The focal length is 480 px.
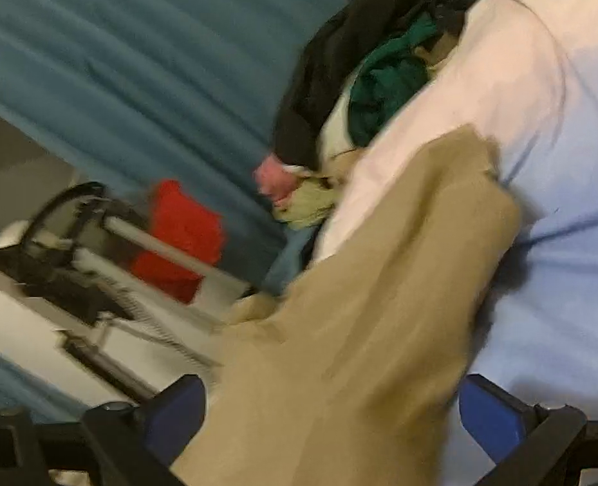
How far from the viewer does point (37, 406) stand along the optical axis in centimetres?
169.9

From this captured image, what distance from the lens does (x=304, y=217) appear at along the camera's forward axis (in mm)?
1189

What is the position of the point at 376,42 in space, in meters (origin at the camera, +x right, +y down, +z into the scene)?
(0.150, -0.404, 0.890)

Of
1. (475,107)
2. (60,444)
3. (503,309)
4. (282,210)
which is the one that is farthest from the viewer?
(282,210)

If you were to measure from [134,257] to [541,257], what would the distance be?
107.2 centimetres

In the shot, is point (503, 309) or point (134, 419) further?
point (503, 309)

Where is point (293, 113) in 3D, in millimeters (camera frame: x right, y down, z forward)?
(-14, -268, 967)

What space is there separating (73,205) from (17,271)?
305 millimetres

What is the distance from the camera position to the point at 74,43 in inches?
50.10

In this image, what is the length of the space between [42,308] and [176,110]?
101.4cm

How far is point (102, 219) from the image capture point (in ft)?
3.603

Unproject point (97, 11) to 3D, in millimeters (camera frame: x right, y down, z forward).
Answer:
(-617, -706, 1238)

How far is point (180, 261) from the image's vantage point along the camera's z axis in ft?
3.711

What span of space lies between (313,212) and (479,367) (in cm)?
97.5

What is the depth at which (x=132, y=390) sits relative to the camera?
44.39 inches

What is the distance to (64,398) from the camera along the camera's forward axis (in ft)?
5.870

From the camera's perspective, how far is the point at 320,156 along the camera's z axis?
1.009 meters

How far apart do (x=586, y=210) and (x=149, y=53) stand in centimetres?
136.7

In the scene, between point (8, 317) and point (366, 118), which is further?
point (8, 317)

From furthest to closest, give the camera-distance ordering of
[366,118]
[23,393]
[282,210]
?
1. [23,393]
2. [282,210]
3. [366,118]

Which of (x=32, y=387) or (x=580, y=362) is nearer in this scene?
(x=580, y=362)

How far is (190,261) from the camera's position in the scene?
1137 mm

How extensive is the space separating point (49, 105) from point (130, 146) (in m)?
0.312
